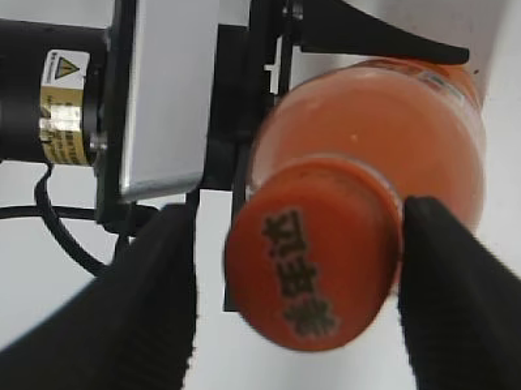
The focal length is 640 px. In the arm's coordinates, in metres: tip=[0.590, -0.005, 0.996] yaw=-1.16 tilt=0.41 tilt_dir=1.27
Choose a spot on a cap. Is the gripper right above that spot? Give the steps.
Cap: pixel (310, 268)
Going straight down, the gripper lands at: (299, 248)
Offset right in the picture ≈ 0.007 m
Offset up in the picture ≈ 0.004 m
Picture right, in the arm's axes = (cos(yaw), sin(yaw)) = (cos(-1.16), sin(-1.16)) = (0.399, -0.917)
Picture up, in the arm's axes = (-sin(yaw), cos(yaw)) = (0.917, 0.399)
Move = offset right · picture right + offset up · picture up = 0.007 · (0.399, -0.917) + 0.004 · (0.917, 0.399) = (0.006, -0.005) m
New position = tip + move = (0.590, -0.005) + (0.006, -0.005) = (0.596, -0.010) m
Length of the move = √(0.006² + (-0.005)²) = 0.008 m
Lined up (within 0.02 m)? 0.008 < 0.02, so yes
